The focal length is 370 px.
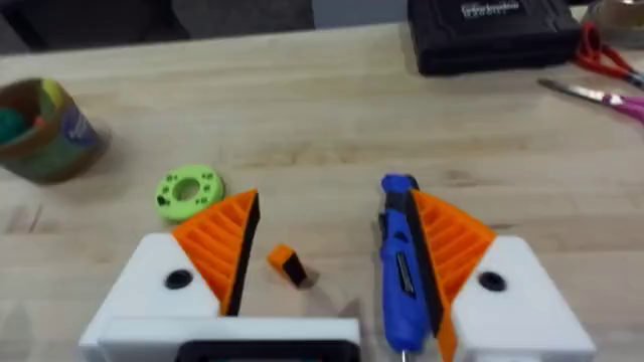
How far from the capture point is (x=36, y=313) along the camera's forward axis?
1.443ft

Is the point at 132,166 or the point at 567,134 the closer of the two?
the point at 567,134

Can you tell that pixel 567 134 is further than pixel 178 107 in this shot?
No

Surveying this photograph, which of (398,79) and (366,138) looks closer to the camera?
(366,138)

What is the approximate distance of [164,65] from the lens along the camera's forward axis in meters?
0.680

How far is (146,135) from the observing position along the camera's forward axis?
1.911 ft

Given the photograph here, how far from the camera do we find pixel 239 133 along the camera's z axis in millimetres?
563

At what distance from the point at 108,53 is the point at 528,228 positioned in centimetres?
78.8

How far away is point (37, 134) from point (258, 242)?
318 mm

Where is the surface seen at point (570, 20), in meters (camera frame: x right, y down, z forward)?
(0.353, -0.225, 0.532)

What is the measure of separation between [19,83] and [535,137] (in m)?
0.739

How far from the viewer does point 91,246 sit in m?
0.481

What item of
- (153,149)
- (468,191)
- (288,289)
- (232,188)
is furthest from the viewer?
(153,149)

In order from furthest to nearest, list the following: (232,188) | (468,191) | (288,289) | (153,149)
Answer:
(153,149), (232,188), (468,191), (288,289)

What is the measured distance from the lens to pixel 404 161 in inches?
19.74

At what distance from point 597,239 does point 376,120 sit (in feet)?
1.010

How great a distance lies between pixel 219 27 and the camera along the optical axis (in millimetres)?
2441

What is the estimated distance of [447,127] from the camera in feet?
1.722

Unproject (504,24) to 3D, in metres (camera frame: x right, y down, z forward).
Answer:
(0.263, -0.223, 0.541)

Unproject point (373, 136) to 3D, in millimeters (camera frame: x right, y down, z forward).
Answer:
(68, -57, 530)

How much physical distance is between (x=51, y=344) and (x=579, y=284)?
0.587 meters

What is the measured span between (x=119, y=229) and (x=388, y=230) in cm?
35.5

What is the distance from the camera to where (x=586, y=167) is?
18.29 inches
